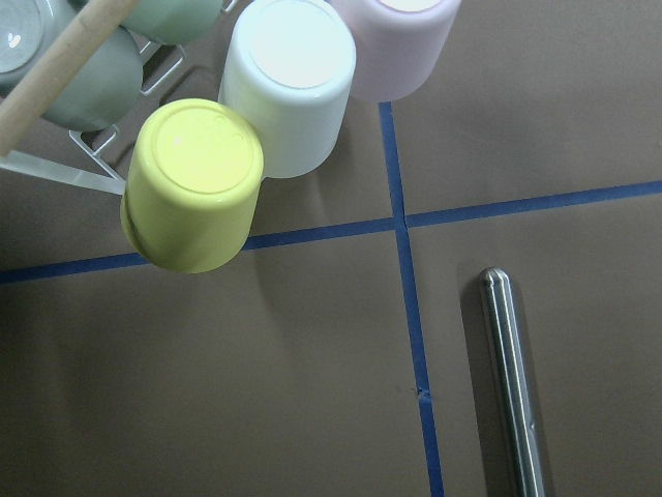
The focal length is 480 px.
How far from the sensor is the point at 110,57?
0.849 ft

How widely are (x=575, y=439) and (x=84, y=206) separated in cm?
41.7

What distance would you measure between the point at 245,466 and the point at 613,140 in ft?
1.235

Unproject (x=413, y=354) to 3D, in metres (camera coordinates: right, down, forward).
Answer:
(0.063, 0.079, 0.369)

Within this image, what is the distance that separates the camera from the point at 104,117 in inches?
11.33

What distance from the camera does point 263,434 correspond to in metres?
0.369

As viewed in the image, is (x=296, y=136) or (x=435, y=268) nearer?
(x=296, y=136)

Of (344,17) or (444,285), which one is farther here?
(444,285)

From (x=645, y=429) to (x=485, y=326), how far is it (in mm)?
148

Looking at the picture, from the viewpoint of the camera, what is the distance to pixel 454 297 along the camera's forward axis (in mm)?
368

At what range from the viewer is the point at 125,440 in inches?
14.53

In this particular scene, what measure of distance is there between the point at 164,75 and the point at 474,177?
248mm

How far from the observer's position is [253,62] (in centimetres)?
21.0

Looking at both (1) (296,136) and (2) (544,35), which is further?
(2) (544,35)

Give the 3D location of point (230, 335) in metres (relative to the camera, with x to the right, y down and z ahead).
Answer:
(-0.078, 0.065, 0.368)

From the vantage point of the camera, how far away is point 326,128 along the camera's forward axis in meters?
0.246

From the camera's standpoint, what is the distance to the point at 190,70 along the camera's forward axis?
0.367 metres

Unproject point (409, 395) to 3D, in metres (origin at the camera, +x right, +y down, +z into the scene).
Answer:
(0.059, 0.110, 0.369)

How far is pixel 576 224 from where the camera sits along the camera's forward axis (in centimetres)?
36.7

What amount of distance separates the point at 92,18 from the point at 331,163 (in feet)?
0.651

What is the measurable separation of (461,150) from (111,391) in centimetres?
32.6
